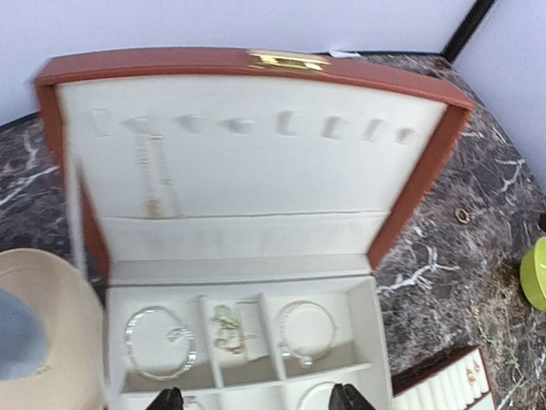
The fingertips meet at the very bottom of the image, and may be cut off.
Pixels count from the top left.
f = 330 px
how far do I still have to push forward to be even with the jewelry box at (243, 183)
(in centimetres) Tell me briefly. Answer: 13.3 cm more.
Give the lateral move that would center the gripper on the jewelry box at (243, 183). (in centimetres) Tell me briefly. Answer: Something like 0.8 cm to the left.
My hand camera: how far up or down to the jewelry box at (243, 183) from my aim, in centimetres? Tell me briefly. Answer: 3.1 cm up relative to the gripper axis.
